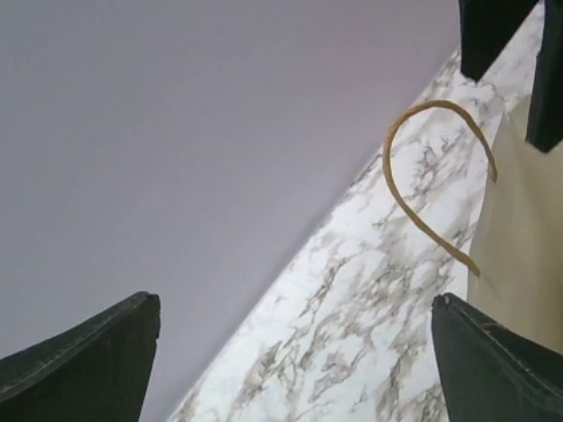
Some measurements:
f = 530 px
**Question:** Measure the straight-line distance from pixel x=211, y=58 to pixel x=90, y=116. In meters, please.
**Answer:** 0.151 meters

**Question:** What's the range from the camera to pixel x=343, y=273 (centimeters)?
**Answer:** 71.3 centimeters

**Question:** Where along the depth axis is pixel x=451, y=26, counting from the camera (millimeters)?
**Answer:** 856 millimeters

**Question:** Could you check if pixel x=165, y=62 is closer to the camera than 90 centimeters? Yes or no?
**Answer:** Yes

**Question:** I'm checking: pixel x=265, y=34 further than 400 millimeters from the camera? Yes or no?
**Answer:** Yes

